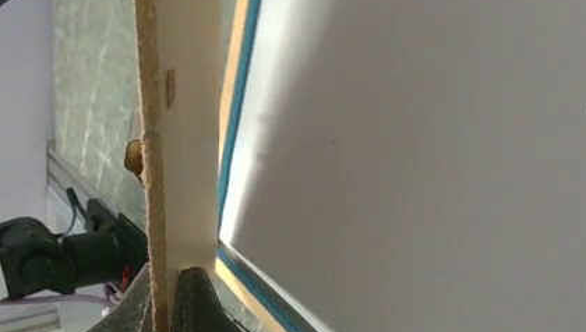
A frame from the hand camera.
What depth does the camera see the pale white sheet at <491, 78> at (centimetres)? 30.9
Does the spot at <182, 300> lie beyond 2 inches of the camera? Yep
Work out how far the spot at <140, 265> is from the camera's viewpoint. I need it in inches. 25.9
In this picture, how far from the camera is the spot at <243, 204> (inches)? 19.2
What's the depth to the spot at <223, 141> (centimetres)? 49.3
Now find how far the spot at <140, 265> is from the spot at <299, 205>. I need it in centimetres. 29.9
